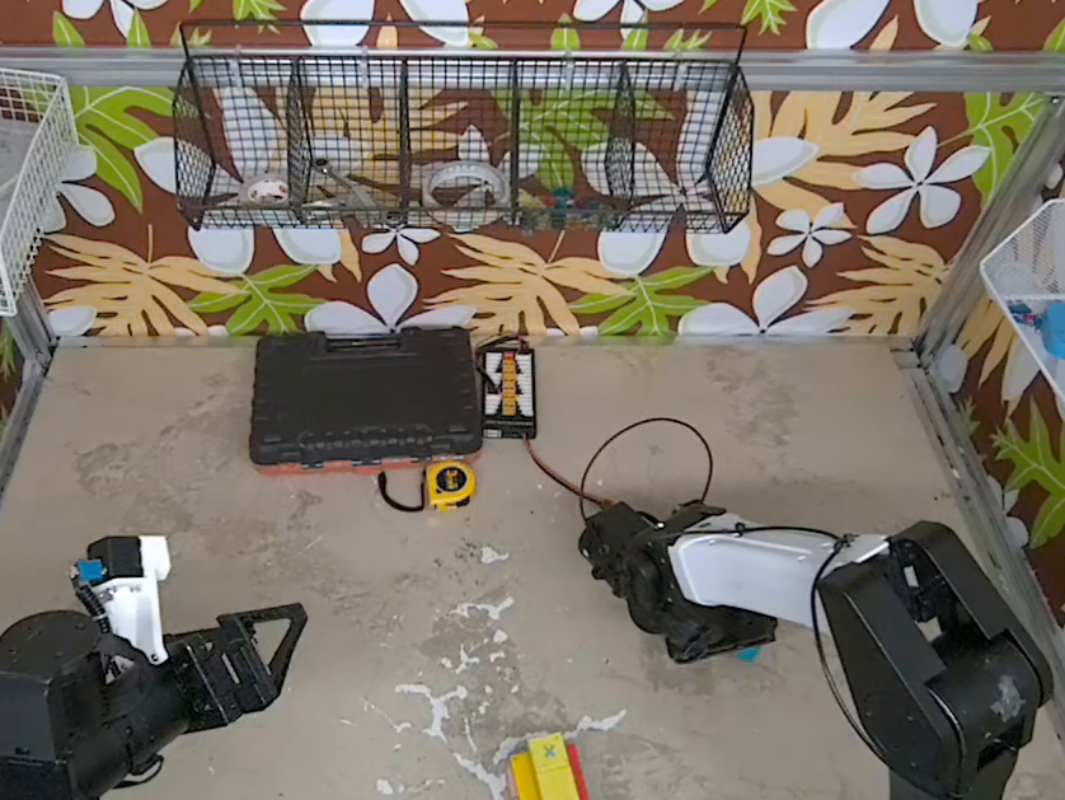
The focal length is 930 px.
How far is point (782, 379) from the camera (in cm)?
119.4
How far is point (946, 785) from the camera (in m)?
0.53
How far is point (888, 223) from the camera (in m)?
1.12
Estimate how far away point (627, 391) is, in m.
1.19
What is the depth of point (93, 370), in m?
1.21
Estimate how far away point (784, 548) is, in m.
0.63
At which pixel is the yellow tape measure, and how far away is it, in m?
(451, 482), 1.057 m
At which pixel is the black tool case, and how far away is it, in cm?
(367, 397), 113.3 cm
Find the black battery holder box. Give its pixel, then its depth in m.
(508, 375), 1.168 m
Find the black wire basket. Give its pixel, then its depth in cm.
(599, 126), 98.2 cm
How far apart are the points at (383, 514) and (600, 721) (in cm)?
32.9
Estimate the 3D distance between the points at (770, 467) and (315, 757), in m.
0.62
